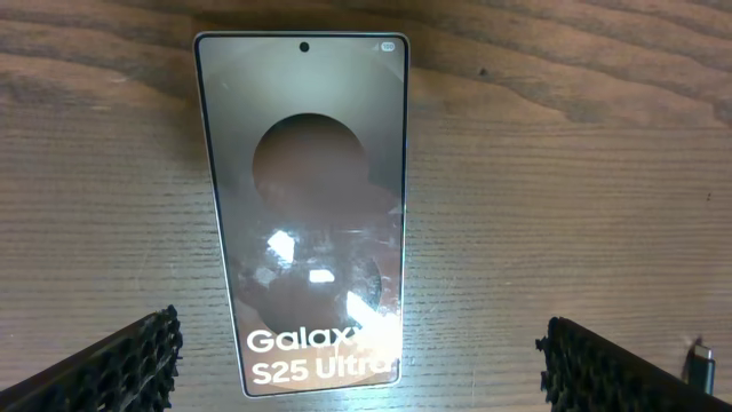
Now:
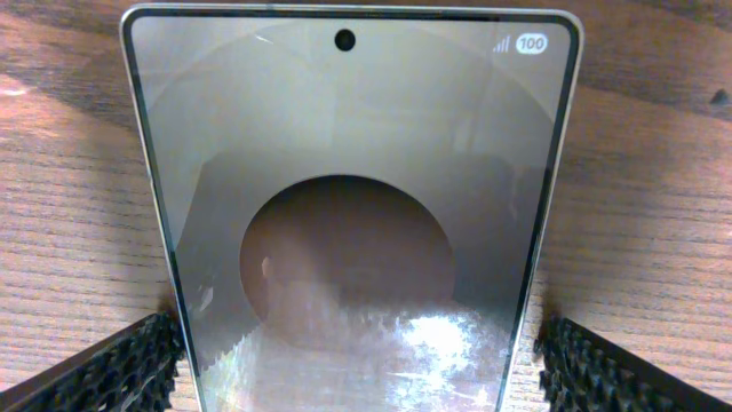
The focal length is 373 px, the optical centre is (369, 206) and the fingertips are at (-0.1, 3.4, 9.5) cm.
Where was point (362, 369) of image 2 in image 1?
[323, 231]
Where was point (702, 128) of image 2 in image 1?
[479, 87]
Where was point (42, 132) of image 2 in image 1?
[132, 103]
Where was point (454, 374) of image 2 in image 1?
[375, 228]
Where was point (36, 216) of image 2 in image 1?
[122, 156]
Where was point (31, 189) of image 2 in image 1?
[120, 138]
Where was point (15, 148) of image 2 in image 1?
[114, 113]
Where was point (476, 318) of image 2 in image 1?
[382, 192]
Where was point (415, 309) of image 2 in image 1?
[350, 188]
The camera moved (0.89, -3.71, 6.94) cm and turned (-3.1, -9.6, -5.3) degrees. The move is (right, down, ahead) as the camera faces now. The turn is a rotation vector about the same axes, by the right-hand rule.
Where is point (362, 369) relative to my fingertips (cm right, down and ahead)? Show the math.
Match in image 1: (323, 231)
Lens distortion: small
Corrected for the turn = (323, 231) rotated by (3.1, 9.6, 5.3) degrees = (385, 209)
Shift in y = 209 − 369 = -160 px
Pixels from centre = 209 − 206 = 3 px
Depth = (focal length × move down − pixels from centre × move ahead) / shift = (373 × (-3.71) − 3 × 6.94) / (-160) = (-1383.83 − 20.82) / (-160) = -1404.65 / (-160) = 8.8 cm
Right of the camera = (x − centre x) × depth / focal length = (362 − 369) × 8.8 / 373 = -0.2 cm
Down from the camera = (y − centre y) × depth / focal length = (369 − 206) × 8.8 / 373 = 3.8 cm
From the fingertips = (right, down, depth) − fingertips = (-0.2, 3.8, 8.8) − (-0.1, 3.4, 9.5) = (-0.1, 0.4, -0.7) cm
Between the fingers? yes
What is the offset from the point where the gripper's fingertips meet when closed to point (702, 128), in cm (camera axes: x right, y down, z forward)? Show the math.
Match in image 1: (479, 87)
Lens distortion: small
Corrected for the turn = (479, 87) rotated by (3.1, 9.6, 5.3) degrees = (567, 70)
Shift in x = 567 − 702 = -135 px
Pixels from centre = 567 − 369 = 198 px
Depth = (focal length × move right − pixels from centre × move ahead) / shift = (373 × 0.89 − 198 × 6.94) / (-135) = (331.97 − 1374.12) / (-135) = -1042.15 / (-135) = 7.7 cm
Right of the camera = (x − centre x) × depth / focal length = (702 − 369) × 7.7 / 373 = 6.9 cm
Down from the camera = (y − centre y) × depth / focal length = (128 − 206) × 7.7 / 373 = -1.6 cm
From the fingertips = (right, down, depth) − fingertips = (6.9, -1.6, 7.7) − (-0.1, 3.4, 9.5) = (7.0, -5.0, -1.8) cm
Between the fingers? no
